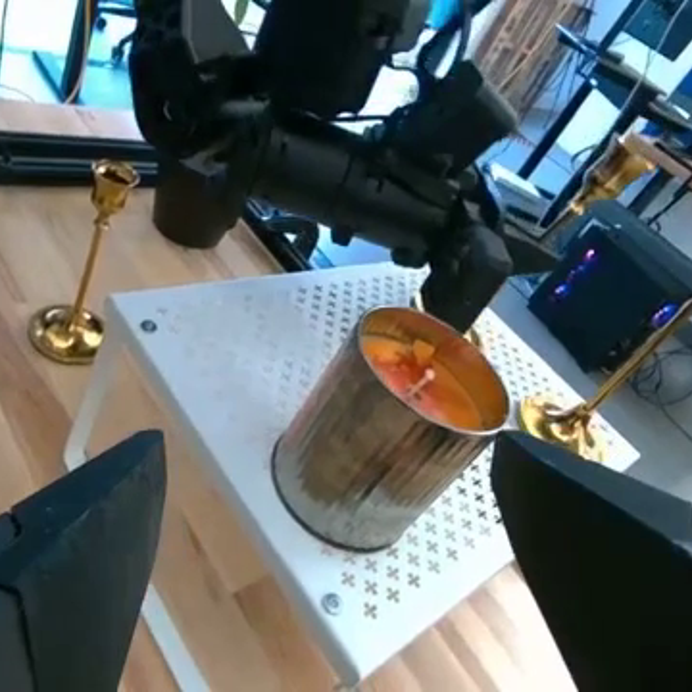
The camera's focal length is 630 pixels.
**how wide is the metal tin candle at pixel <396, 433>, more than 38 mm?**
yes

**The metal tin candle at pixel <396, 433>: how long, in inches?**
4.6 in

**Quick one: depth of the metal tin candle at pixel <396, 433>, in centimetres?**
24.5 cm

